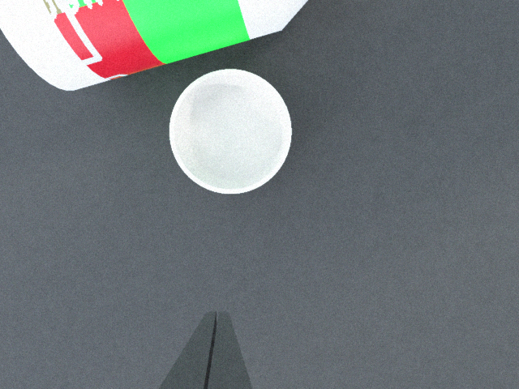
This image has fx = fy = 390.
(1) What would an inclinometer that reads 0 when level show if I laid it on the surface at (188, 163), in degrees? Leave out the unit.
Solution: 84
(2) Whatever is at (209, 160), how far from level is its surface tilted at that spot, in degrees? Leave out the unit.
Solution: 0
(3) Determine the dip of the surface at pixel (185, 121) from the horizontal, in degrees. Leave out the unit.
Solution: 79
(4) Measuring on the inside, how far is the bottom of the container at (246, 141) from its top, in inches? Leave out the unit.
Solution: 0.6
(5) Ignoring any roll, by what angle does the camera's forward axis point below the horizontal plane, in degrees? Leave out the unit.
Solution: 82
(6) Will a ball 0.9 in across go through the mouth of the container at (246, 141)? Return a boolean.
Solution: true
